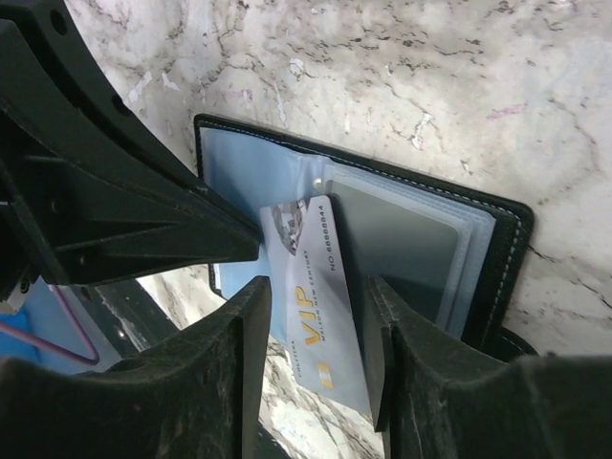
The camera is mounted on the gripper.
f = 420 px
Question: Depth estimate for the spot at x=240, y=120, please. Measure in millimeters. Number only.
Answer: 194

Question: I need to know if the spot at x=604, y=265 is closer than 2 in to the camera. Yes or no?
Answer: No.

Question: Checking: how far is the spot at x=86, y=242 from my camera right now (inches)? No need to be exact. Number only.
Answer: 7

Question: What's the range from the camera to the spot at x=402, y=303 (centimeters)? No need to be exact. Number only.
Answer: 11

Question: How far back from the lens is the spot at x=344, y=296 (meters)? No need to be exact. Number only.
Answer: 0.16

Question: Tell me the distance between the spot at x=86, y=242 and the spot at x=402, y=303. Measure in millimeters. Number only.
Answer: 125

